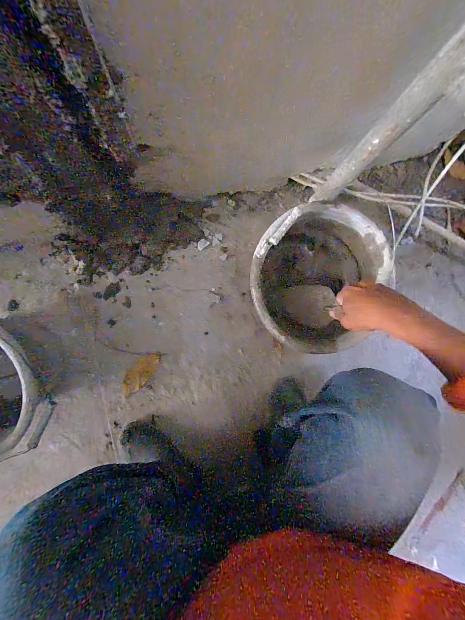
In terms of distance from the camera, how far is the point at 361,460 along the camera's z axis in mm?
431

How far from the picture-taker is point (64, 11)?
395 millimetres

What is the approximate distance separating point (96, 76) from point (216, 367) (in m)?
0.646

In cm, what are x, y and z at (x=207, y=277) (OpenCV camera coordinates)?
(-6.8, -8.6, 67.4)

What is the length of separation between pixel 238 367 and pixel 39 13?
2.385 ft

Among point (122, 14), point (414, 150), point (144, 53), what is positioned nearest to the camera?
point (122, 14)

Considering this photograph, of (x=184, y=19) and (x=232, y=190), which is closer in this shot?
(x=184, y=19)

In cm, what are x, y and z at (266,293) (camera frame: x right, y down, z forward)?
(7.4, -3.5, 54.9)

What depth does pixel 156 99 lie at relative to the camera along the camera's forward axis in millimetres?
534

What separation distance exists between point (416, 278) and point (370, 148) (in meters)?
0.532

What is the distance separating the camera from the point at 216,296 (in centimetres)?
67.8

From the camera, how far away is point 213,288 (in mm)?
676

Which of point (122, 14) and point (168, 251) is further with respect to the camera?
point (168, 251)

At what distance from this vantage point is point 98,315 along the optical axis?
658 mm

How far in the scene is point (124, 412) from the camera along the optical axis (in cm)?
64.2

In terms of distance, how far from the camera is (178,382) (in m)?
0.664

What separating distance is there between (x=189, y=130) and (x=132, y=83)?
13.6cm

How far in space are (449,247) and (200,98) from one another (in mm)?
781

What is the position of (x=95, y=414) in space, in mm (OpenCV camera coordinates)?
(-346, 264, 638)

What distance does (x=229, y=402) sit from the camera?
64.9cm

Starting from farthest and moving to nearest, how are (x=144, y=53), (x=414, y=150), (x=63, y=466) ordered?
(x=414, y=150) > (x=63, y=466) > (x=144, y=53)

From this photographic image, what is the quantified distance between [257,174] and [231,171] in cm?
6.9
